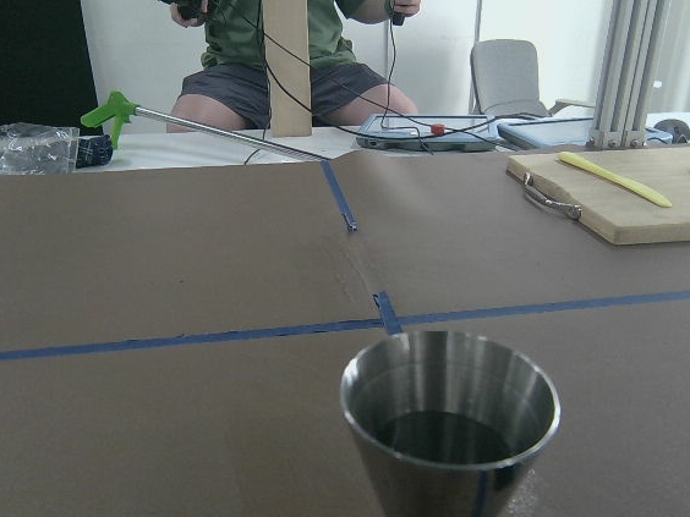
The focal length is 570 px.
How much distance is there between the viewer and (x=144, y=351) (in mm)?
350

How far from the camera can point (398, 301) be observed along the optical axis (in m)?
0.40

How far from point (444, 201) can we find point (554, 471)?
1.204ft

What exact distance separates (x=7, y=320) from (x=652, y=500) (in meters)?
0.39

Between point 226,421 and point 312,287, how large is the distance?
0.485 ft

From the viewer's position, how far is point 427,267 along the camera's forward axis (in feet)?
1.48

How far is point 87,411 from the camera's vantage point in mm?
301

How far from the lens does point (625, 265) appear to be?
0.45m

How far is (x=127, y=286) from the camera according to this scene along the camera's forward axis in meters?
0.43

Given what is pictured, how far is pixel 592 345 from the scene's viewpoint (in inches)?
13.67

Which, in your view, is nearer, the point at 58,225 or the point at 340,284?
the point at 340,284

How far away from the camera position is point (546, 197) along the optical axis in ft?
1.91

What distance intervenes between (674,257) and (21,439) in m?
0.47

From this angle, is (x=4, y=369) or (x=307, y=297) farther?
(x=307, y=297)

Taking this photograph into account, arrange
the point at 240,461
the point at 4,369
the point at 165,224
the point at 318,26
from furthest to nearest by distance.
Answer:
1. the point at 318,26
2. the point at 165,224
3. the point at 4,369
4. the point at 240,461

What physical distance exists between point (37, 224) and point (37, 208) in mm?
52

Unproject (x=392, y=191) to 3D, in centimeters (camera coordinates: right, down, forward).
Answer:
(5.1, -7.3, 62.0)

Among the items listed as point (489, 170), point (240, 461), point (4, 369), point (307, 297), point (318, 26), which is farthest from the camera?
point (318, 26)

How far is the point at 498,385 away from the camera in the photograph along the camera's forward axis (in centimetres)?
14.0

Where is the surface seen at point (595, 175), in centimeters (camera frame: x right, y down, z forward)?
(26.5, -8.8, 60.1)

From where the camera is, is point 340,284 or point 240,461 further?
point 340,284

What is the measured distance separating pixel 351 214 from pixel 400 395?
41.7 cm

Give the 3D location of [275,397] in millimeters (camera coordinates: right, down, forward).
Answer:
(-37, 75, 308)
